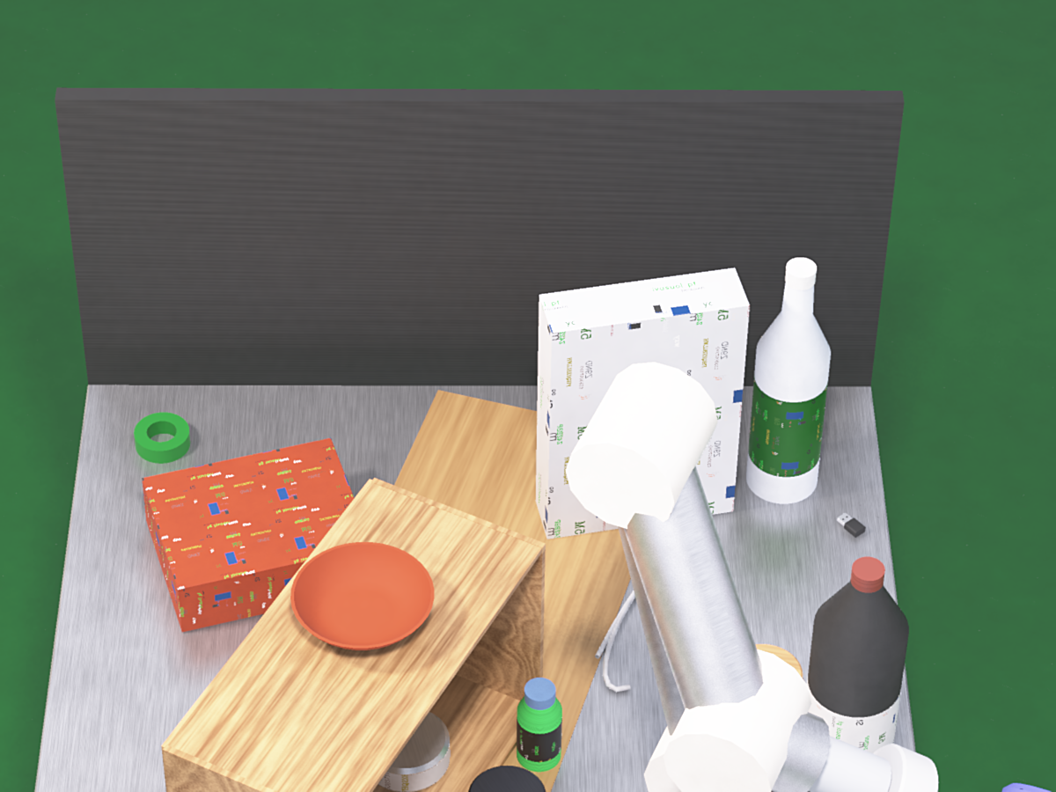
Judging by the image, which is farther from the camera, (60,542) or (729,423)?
(60,542)

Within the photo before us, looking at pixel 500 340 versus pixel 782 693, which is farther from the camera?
pixel 500 340

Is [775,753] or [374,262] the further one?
[374,262]

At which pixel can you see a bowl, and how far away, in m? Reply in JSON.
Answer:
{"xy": [362, 595], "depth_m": 2.960}

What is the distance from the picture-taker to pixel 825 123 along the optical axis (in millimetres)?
3341

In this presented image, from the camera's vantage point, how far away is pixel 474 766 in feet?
10.231

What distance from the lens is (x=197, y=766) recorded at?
9.256ft

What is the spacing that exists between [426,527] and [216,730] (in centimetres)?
30.9

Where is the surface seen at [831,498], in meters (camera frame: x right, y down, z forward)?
(0.321, 0.109, 3.395)

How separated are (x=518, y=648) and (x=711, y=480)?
13.04 inches

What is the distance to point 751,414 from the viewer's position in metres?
3.357

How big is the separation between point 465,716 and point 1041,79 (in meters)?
2.251

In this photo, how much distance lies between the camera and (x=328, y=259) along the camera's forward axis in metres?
3.466

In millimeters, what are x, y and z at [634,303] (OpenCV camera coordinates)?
(106, -92, 3172)

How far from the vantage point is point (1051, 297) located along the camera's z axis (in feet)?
15.417

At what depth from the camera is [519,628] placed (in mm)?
3106

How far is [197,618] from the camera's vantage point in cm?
323.9

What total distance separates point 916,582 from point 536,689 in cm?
132.3
